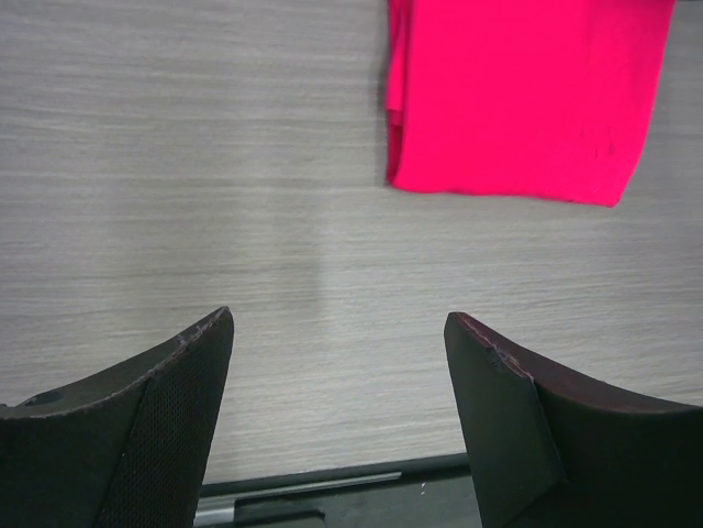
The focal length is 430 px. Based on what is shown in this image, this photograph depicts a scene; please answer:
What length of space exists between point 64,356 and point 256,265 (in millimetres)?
149

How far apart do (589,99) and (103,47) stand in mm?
382

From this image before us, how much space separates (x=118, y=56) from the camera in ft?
1.010

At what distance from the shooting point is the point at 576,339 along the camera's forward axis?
390 mm

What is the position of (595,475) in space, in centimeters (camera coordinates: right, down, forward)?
(3.6, 3.1, 6.3)

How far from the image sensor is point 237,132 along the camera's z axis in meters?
0.326

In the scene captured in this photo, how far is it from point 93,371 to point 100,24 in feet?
0.814

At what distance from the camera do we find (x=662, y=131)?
1.336 ft

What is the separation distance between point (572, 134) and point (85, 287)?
0.400m

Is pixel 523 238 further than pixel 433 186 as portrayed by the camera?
Yes

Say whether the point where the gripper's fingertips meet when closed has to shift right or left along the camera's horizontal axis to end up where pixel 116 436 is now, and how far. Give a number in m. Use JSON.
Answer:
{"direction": "left", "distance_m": 0.036}

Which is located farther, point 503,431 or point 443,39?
point 443,39

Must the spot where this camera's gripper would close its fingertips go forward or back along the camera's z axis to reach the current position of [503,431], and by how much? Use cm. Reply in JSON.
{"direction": "back", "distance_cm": 5.3}

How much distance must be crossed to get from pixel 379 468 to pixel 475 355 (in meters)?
0.276

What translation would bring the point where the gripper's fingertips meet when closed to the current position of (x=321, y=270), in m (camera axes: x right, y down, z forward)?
(-0.021, -0.015, 0.191)

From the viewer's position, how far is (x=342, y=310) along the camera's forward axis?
344mm

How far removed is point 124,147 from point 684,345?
0.526m

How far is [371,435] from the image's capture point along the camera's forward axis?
1.151 feet

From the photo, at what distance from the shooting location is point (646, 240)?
40.5cm

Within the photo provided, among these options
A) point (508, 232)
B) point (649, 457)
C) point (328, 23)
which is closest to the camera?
point (649, 457)

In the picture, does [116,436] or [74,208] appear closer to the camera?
[116,436]

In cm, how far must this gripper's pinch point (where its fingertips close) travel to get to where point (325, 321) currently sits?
19.5

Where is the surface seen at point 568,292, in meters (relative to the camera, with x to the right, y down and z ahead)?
(0.195, 0.023, 0.387)

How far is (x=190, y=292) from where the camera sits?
0.320 meters

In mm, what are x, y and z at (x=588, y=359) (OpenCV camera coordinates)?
(216, 85, 393)

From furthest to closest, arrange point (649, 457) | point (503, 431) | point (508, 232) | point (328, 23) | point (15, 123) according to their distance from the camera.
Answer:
1. point (508, 232)
2. point (328, 23)
3. point (15, 123)
4. point (503, 431)
5. point (649, 457)

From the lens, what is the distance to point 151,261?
314 millimetres
